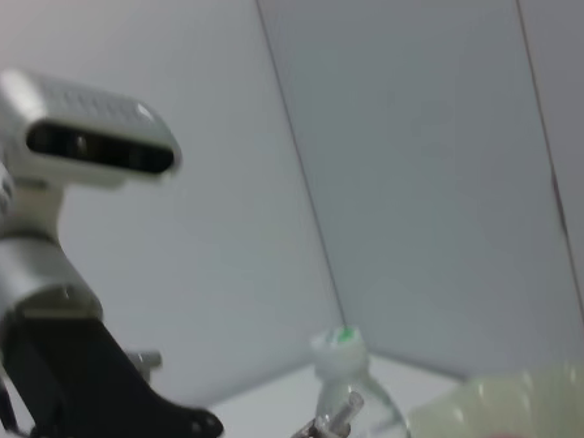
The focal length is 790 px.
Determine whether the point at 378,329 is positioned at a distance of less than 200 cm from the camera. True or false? True.
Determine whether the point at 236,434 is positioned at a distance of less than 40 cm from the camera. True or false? False.
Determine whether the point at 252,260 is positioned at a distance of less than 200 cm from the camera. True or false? True.
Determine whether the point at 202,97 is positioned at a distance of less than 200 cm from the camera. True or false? True.
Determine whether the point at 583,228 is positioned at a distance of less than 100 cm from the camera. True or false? True.
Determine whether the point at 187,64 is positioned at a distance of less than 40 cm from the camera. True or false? False.
